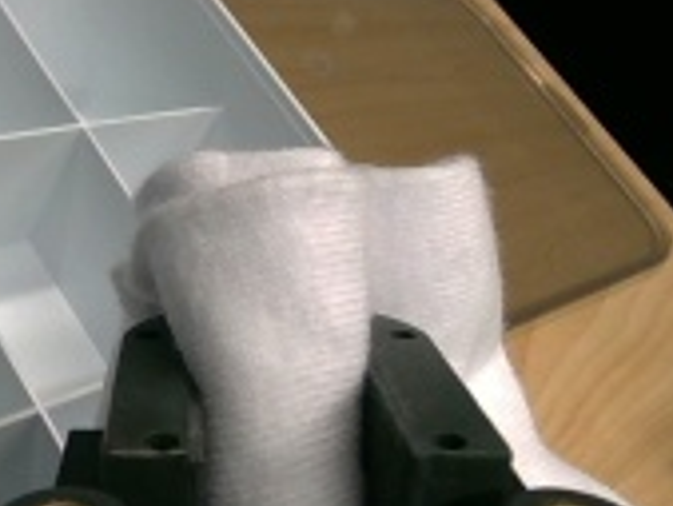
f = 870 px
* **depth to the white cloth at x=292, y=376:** 3.6 in
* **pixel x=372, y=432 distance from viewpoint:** 3.6 in
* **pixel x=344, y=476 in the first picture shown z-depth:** 3.6 in
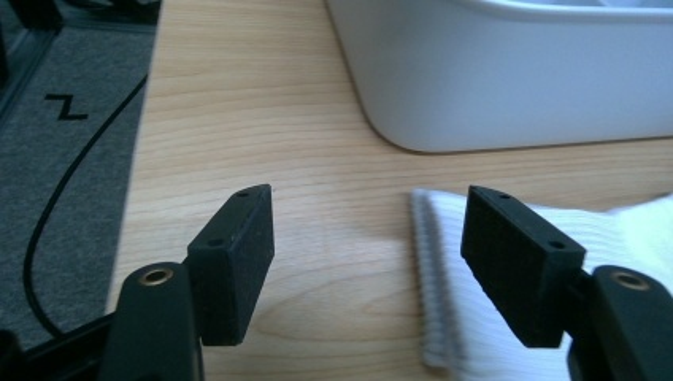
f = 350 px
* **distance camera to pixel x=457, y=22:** 5.8 in
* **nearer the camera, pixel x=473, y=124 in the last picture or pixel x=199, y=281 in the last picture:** pixel x=199, y=281 in the last picture
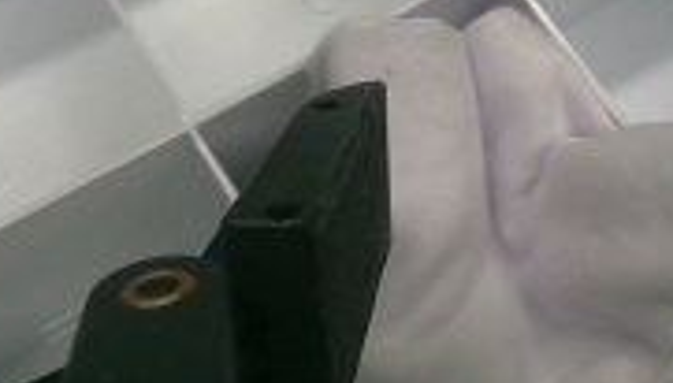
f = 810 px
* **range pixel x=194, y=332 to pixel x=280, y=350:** 0.5 in
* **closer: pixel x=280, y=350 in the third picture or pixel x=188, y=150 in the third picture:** pixel x=280, y=350 in the third picture
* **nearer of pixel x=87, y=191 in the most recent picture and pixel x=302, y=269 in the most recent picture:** pixel x=302, y=269 in the most recent picture
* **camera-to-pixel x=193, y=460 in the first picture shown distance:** 3.1 in
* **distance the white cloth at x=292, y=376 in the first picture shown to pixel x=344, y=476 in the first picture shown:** 0.5 in
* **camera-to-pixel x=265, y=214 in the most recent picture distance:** 3.1 in
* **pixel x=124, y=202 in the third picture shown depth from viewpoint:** 7.4 in
